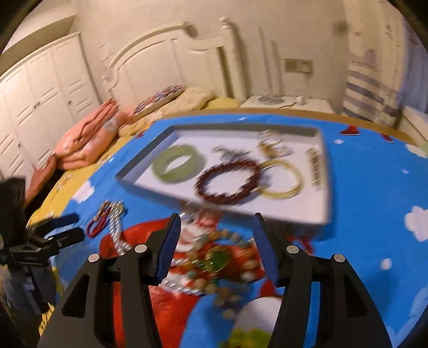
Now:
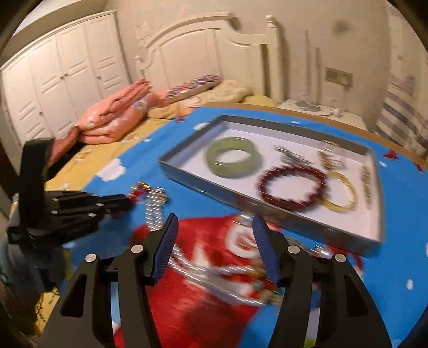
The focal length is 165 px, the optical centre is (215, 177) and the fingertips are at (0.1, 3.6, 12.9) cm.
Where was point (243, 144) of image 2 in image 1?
[186, 150]
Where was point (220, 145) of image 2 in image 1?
[167, 154]
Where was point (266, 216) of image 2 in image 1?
[205, 213]
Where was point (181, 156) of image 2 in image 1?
[136, 170]
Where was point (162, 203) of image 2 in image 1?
[121, 214]
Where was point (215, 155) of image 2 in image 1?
[163, 164]
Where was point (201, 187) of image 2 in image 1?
[149, 195]
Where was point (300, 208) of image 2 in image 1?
[234, 201]
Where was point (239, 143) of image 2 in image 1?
[183, 150]
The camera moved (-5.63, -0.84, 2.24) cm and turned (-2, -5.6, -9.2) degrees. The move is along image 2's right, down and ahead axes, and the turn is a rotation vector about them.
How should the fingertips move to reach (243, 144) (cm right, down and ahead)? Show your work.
Match in image 1: (186, 150)
Lens distortion: small
With the camera's turn undone = (186, 150) rotated by (2, 5.6, 9.2) degrees = (207, 141)
Disparity in x = 207 - 243 = -36 px
Pixels from centre = 207 - 215 = -8 px
Depth = (focal length × move right - pixels from centre × move ahead) / disparity = (165 × (-5.63) - (-8) × 2.24) / (-36) = (-928.95 - (-17.92)) / (-36) = -911.03 / (-36) = 25.3 cm
Right of the camera = (x - centre x) × depth / focal length = (243 - 215) × 25.3 / 165 = 4.3 cm
Down from the camera = (y - centre y) × depth / focal length = (144 - 177) × 25.3 / 165 = -5.1 cm
From the fingertips = (right, down, depth) - fingertips = (4.3, -5.1, 25.3) - (0.1, 3.6, 12.9) = (4.2, -8.7, 12.4) cm
If I closed now, would that point be between the fingertips? no
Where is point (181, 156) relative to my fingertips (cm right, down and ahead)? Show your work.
Match in image 1: (136, 170)
Lens distortion: too large to triangulate
Estimated depth ≈ 26.3 cm
Right of the camera = (x - centre x) × depth / focal length = (181 - 215) × 26.3 / 165 = -5.4 cm
Down from the camera = (y - centre y) × depth / focal length = (156 - 177) × 26.3 / 165 = -3.3 cm
From the fingertips = (right, down, depth) - fingertips = (-5.4, -3.3, 26.3) - (0.1, 3.6, 12.9) = (-5.5, -6.9, 13.4) cm
If I closed now, would that point be between the fingertips? no
